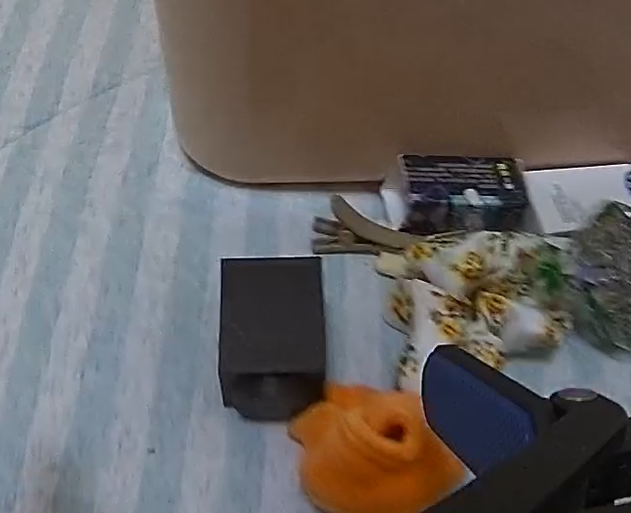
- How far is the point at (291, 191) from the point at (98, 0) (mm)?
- 149 millimetres
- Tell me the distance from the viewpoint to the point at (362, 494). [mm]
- 187 millimetres
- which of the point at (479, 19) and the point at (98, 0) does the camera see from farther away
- the point at (98, 0)
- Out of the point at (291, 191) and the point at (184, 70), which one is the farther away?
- the point at (291, 191)
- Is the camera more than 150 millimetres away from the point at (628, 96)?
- yep
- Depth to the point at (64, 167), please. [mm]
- 274 millimetres
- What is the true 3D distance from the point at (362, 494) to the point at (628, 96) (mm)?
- 180 millimetres
